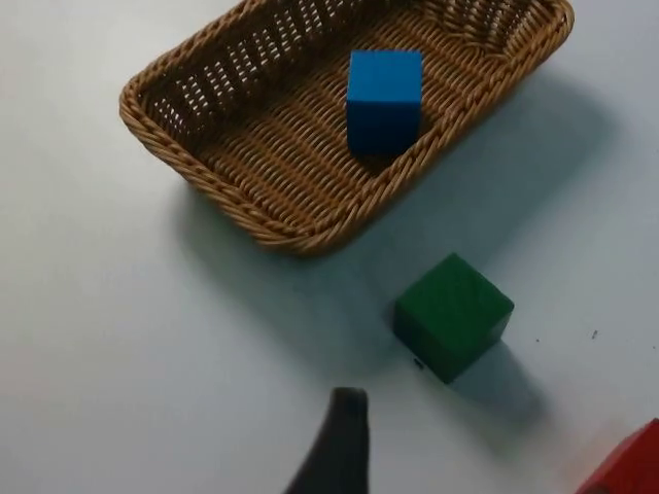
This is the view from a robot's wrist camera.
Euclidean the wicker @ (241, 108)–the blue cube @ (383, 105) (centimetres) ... 12.8
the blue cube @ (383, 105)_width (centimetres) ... 4.9
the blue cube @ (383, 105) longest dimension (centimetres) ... 7.1
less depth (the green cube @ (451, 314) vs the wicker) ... green cube
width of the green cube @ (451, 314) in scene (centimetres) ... 6.5
